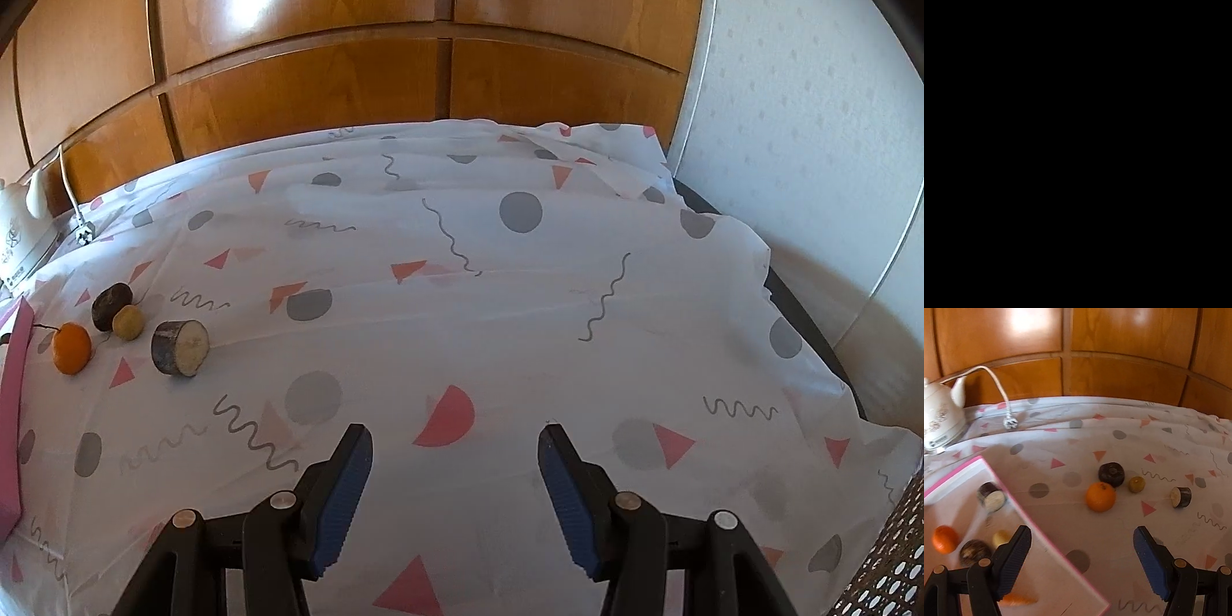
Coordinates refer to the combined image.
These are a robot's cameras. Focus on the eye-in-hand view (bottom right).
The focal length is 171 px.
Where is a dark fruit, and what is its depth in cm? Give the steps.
Position in the image: (1112, 474)
Opposite edges: (1099, 467), (1124, 479)
Apparent size = √((1124 − 1099)² + (479 − 467)²) = 28 px
Actual size ≈ 4.2 cm
Depth = focal length × actual size ÷ apparent size = 171 × 4.2 ÷ 28 = 25.7 cm
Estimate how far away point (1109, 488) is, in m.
0.22
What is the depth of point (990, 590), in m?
0.05
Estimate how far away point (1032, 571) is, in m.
0.17
